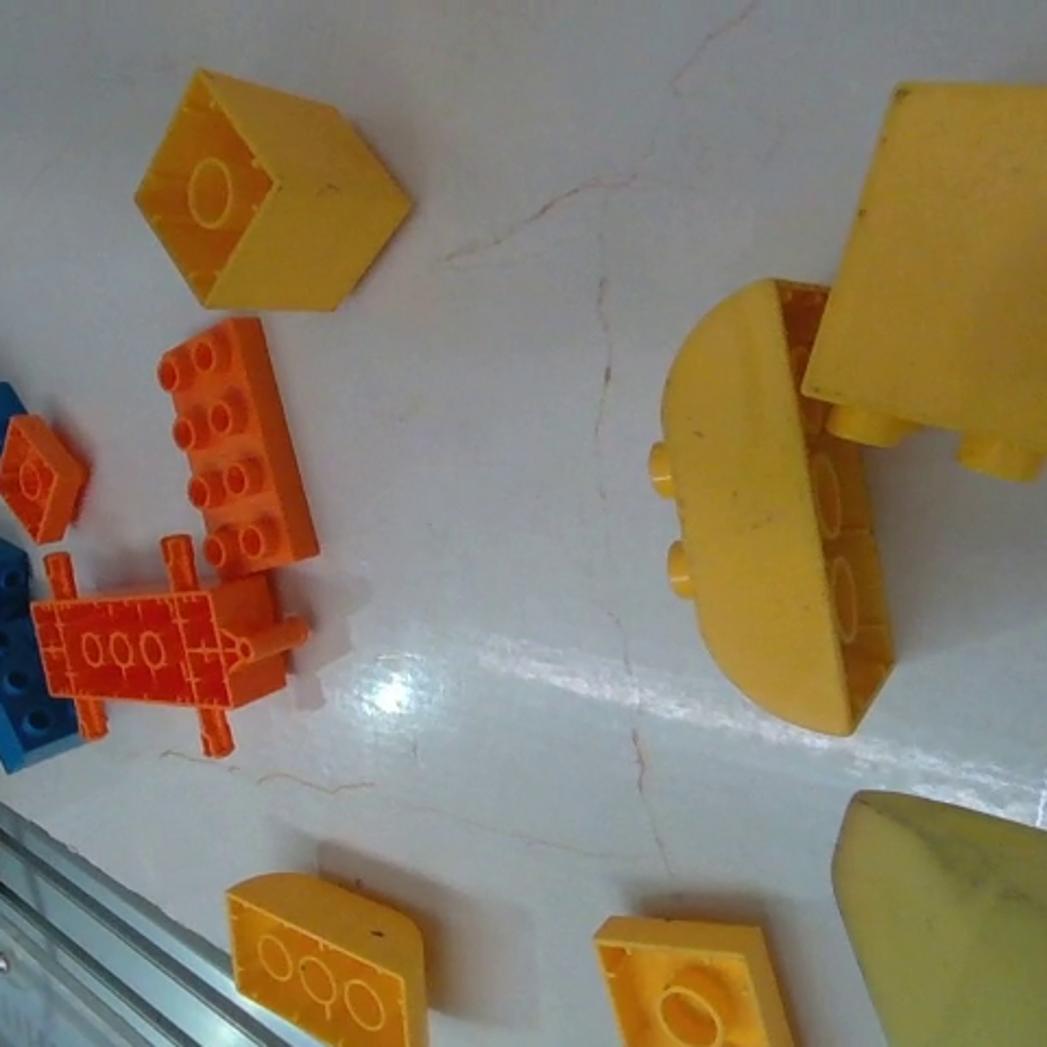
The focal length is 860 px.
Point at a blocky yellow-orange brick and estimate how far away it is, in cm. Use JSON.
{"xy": [984, 262], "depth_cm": 9.8}
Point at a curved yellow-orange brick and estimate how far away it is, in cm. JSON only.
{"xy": [788, 513], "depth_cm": 11.6}
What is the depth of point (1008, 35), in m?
0.12
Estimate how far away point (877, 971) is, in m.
0.09
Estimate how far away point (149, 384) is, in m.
0.25
